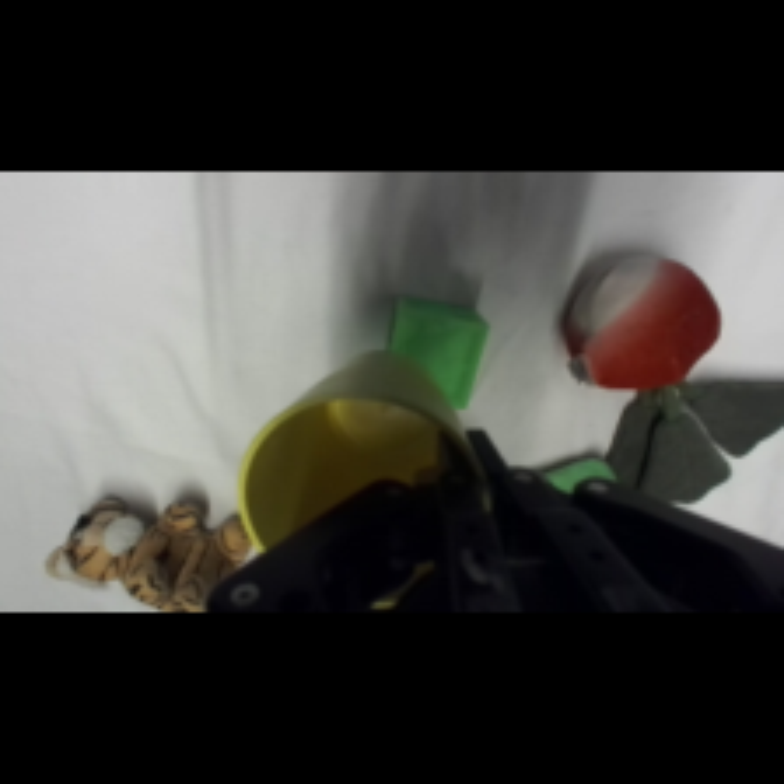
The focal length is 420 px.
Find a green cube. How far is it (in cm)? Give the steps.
Location: (446, 341)
Endpoints: (388, 344), (478, 361)
Size in the image = √((478 - 388)² + (361 - 344)²) = 92 px
Actual size ≈ 5.6 cm
Depth = focal length · actual size / size in the image = 420 · 5.6 / 92 = 25.6 cm
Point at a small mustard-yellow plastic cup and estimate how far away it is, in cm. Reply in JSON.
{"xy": [379, 418], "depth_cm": 20.5}
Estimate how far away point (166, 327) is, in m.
0.31
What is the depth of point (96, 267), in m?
0.29
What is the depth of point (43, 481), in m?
0.36
